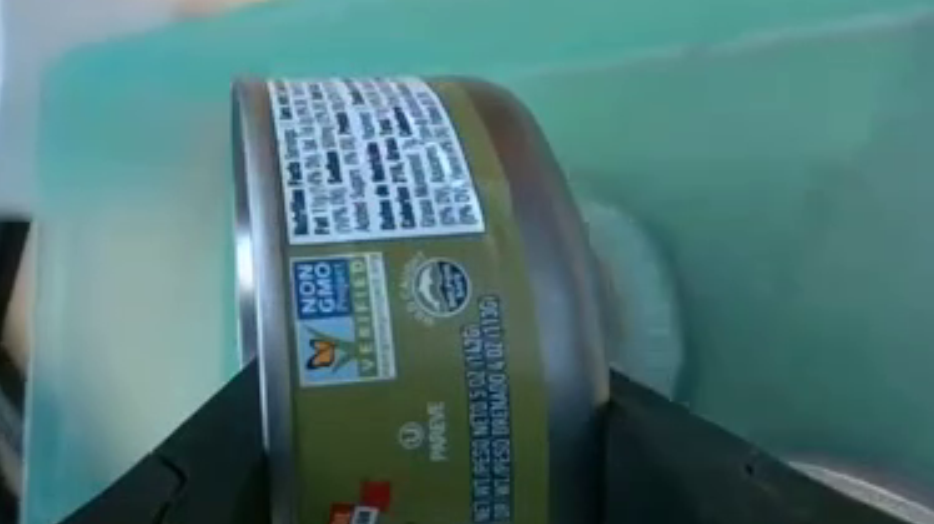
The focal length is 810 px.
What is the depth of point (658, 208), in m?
0.19
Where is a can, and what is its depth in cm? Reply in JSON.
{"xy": [418, 293], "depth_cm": 8.4}
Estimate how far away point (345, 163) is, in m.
0.09
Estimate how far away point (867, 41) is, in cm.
16.3
